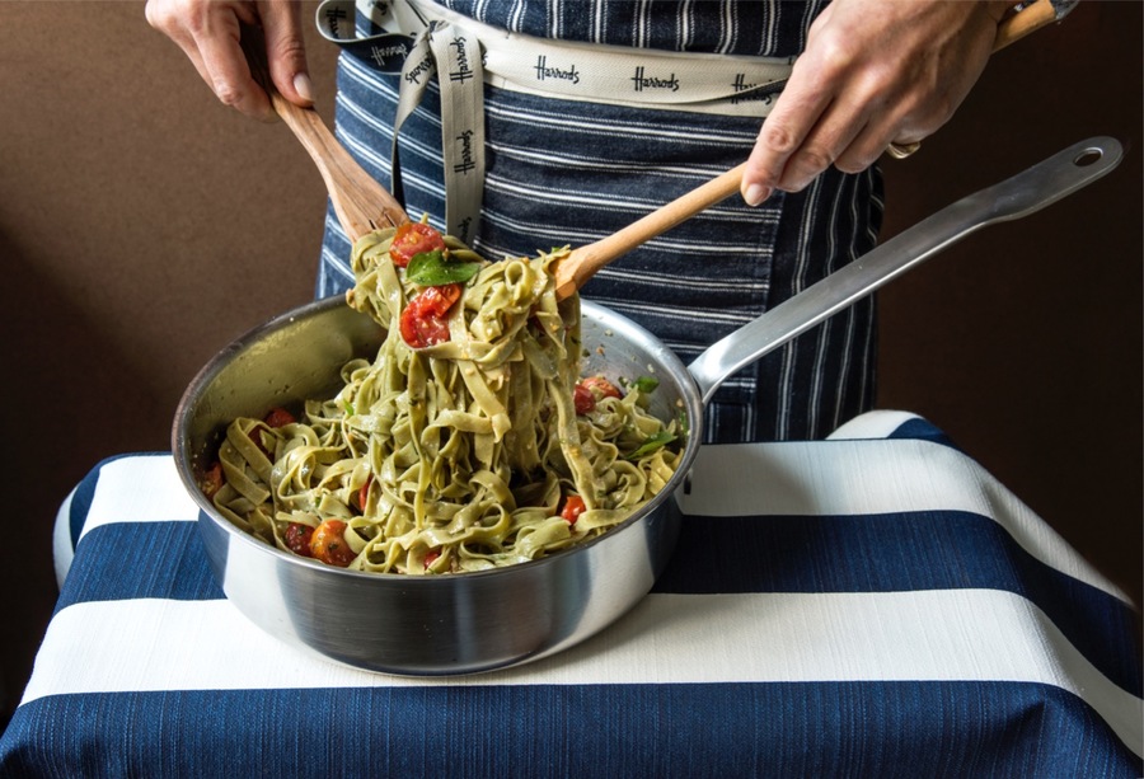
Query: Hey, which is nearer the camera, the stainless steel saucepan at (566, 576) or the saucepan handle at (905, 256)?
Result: stainless steel saucepan
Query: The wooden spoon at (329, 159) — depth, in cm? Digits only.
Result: 94.8
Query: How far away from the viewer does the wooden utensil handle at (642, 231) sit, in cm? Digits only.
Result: 87.4
